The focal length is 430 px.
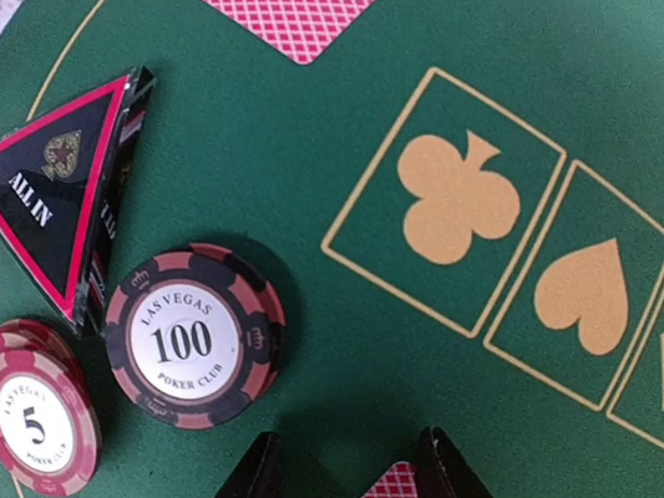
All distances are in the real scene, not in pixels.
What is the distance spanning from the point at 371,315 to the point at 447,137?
1.86 inches

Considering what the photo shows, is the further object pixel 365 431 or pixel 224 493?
pixel 365 431

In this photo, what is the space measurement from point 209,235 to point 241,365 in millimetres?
32

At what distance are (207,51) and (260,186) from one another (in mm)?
41

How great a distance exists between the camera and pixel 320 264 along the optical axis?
100 millimetres

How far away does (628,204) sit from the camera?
3.94 inches

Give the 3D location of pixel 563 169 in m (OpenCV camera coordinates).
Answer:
(0.061, -0.021, 0.101)

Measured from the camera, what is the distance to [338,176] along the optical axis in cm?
10.1

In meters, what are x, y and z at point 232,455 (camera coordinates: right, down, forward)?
(-0.025, 0.051, 0.097)

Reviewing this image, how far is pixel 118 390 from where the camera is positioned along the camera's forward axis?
0.322 feet

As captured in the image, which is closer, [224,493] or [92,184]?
[224,493]

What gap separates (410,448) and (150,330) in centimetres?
6.7

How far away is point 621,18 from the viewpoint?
0.104m

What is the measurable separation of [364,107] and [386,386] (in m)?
0.068

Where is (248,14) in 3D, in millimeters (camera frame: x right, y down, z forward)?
(-23, -64, 104)

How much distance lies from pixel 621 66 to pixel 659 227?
0.166ft

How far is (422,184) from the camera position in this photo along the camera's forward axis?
0.330ft

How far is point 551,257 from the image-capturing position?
0.326ft

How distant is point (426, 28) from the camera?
10.3cm

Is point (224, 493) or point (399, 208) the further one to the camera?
point (399, 208)

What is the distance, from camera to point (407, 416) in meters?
0.097
